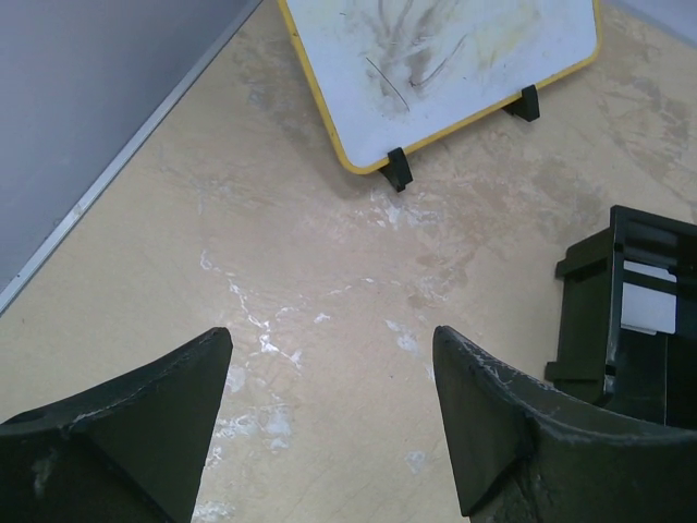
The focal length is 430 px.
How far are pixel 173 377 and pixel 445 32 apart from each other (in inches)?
14.02

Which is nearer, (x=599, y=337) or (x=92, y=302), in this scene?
(x=599, y=337)

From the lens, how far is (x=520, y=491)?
74 mm

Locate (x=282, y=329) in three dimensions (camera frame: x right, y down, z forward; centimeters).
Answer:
(-5.8, 5.2, 34.6)

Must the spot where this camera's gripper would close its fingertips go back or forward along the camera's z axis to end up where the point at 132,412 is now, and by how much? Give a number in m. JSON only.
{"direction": "back", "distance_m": 0.069}

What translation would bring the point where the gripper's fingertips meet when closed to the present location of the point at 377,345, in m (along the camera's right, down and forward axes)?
(0.027, 0.042, 0.201)

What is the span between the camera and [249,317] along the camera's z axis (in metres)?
0.346

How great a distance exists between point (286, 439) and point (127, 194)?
245 mm

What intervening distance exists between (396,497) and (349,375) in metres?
0.098

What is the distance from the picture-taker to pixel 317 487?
1.046 ft

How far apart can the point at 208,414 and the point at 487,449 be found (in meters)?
0.077

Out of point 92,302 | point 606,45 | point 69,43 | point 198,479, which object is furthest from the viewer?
point 606,45

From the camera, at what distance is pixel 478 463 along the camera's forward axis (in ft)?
0.318

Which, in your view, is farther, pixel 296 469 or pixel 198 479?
pixel 296 469

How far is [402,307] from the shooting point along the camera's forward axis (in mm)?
359

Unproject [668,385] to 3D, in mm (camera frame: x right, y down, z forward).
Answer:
(272, 104, 362)

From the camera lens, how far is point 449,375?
12.4 cm

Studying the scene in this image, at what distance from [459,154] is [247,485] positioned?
33.6cm

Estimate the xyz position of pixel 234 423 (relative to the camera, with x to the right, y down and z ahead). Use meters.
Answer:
(-0.092, 0.122, 0.325)

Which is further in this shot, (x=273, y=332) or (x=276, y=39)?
(x=276, y=39)

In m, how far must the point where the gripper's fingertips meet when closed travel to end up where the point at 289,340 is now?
0.204

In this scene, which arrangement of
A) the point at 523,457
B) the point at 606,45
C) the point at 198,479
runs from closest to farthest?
the point at 523,457
the point at 198,479
the point at 606,45

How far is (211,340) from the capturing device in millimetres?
126

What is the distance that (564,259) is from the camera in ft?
1.231

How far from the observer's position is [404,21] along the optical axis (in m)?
0.335

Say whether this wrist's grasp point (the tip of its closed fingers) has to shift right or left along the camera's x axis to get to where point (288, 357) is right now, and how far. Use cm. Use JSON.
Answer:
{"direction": "left", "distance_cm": 4.5}

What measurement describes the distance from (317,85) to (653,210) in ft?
1.116
